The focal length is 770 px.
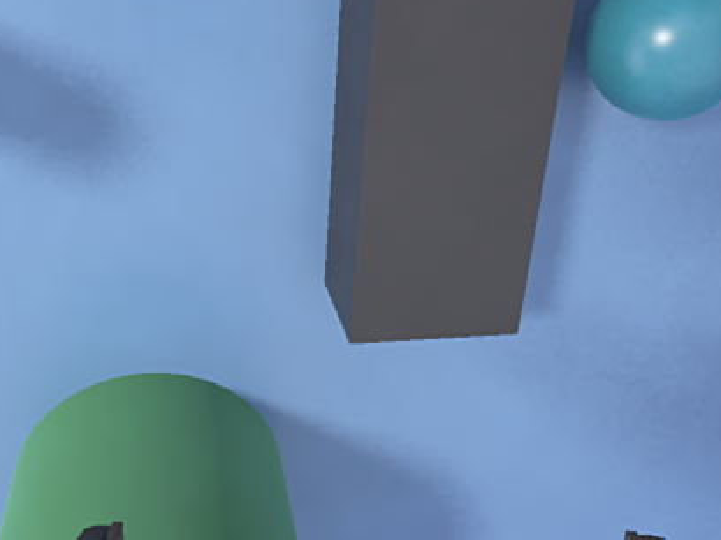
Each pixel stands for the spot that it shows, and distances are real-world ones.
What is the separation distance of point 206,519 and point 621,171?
16.7cm

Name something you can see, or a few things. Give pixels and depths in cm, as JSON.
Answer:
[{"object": "ball", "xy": [670, 41], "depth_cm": 19.5}, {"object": "mug", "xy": [171, 505], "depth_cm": 19.9}, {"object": "block", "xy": [447, 90], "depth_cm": 19.0}]

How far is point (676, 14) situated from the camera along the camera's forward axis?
194 millimetres

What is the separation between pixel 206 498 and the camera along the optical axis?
206mm

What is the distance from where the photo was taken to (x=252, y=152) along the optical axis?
0.223 meters

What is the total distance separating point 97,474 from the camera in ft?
0.683

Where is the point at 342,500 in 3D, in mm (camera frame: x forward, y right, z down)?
(292, -7, 85)

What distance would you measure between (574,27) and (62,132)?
152 millimetres

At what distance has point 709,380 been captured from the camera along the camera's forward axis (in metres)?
0.307

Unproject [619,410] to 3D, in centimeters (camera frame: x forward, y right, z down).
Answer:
(30.4, 9.7, 5.2)

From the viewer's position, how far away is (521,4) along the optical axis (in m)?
0.185

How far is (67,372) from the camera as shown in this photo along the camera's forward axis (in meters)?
0.241

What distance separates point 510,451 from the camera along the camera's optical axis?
0.301 metres
